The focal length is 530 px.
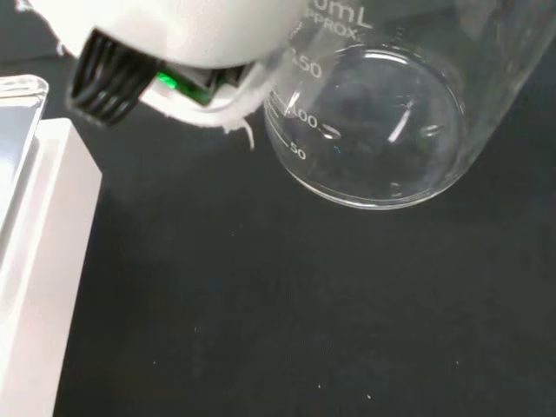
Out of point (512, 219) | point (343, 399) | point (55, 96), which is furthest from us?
point (55, 96)

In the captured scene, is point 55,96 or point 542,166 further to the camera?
point 55,96

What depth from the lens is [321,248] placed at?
294mm

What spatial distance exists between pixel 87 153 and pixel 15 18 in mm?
220

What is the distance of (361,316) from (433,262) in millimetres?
50

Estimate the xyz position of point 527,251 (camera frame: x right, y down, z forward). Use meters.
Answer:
(0.131, 0.022, 0.284)

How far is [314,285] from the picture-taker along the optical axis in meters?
0.280

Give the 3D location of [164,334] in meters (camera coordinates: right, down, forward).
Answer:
(-0.059, 0.064, 0.269)

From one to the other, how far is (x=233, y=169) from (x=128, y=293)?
0.326 feet

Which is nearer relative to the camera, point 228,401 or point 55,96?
point 228,401

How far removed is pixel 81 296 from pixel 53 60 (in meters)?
0.215

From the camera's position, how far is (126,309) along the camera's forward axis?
0.279 m

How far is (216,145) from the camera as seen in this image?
346mm

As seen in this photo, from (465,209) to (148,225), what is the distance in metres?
0.182

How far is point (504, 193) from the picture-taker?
0.308 metres

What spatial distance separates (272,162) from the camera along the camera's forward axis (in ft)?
1.099

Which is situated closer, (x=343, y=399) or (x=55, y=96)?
(x=343, y=399)

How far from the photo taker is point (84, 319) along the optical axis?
10.93 inches

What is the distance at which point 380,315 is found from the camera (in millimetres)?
268

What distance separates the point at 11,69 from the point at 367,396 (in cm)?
35.1

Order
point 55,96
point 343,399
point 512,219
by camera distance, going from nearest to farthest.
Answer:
1. point 343,399
2. point 512,219
3. point 55,96

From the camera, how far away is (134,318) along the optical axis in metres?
0.276

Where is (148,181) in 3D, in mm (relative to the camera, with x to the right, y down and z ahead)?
(-82, -18, 332)
